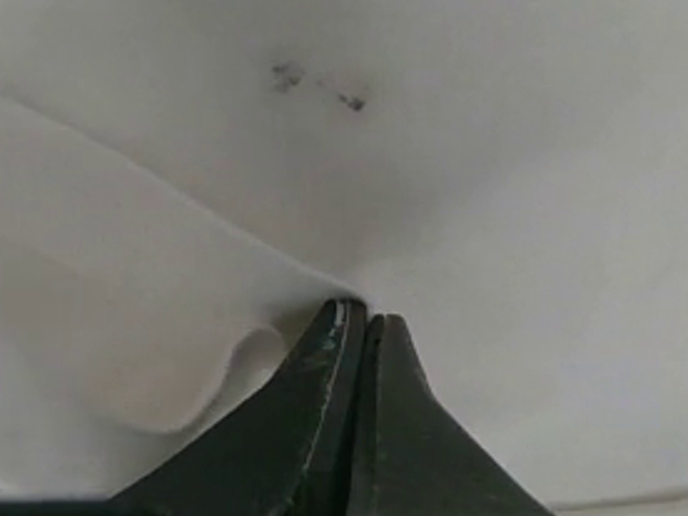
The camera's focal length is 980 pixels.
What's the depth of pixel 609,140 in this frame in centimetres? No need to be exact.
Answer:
approximately 17 centimeters
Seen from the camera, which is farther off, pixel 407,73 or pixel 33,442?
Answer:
pixel 33,442
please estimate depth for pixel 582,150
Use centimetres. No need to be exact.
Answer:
approximately 16 centimeters
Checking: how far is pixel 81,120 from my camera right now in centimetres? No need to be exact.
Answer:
approximately 14 centimeters
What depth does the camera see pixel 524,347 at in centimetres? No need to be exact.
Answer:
approximately 19 centimeters
